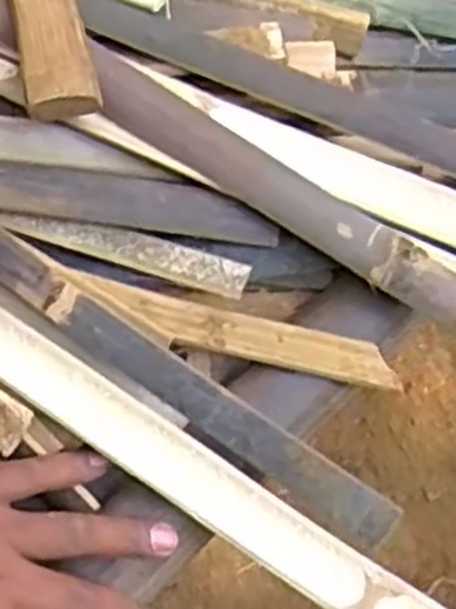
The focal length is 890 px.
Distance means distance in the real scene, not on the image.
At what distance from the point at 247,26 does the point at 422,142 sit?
11.8 cm

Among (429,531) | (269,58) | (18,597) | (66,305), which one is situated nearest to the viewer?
(18,597)

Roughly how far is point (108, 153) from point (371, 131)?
0.14 metres

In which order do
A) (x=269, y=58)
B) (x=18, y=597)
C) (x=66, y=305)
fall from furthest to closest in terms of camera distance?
(x=269, y=58) > (x=66, y=305) > (x=18, y=597)

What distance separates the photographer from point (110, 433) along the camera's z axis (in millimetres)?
439

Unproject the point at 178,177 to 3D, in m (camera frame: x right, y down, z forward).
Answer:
(-0.026, -0.068, 0.466)

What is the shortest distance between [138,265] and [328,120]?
0.431ft

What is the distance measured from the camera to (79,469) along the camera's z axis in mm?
437

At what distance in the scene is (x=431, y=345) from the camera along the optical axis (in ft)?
3.86

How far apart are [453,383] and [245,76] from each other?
77.8 centimetres

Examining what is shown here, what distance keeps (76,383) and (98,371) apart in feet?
0.04

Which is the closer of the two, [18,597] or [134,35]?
[18,597]

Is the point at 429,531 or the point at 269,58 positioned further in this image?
the point at 429,531

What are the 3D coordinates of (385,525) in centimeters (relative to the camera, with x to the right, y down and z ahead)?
(7.0, 9.9, 42.7)

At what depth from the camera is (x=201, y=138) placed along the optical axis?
18.14 inches

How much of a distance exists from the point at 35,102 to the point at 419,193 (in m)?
0.21

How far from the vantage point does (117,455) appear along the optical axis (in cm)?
43.9

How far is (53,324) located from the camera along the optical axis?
0.44 metres

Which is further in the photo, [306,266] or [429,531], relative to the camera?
[429,531]

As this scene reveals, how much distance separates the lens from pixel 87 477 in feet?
1.44

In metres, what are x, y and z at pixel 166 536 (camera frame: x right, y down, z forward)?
(-0.030, 0.108, 0.432)

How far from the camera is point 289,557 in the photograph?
42.7cm

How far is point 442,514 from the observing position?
1161 mm
